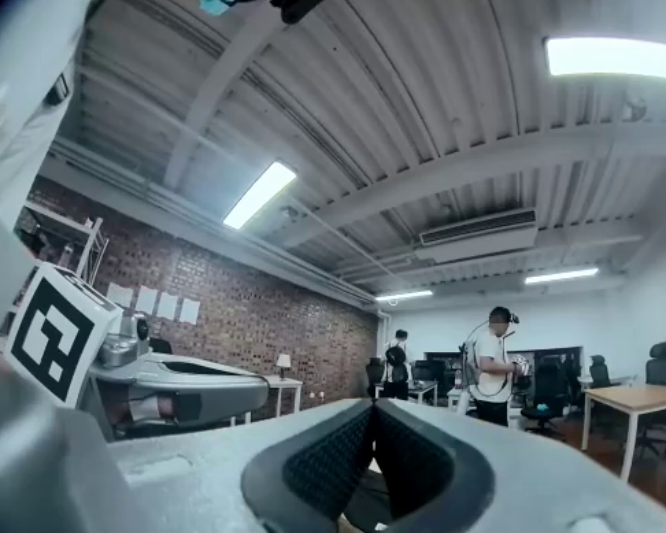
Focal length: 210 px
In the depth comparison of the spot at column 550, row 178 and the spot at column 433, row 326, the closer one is the spot at column 550, row 178.
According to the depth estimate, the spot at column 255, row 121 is 1.74 m from the camera.
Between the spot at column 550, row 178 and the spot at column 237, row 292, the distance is 4.25 m.
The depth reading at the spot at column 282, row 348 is 3.33 m.
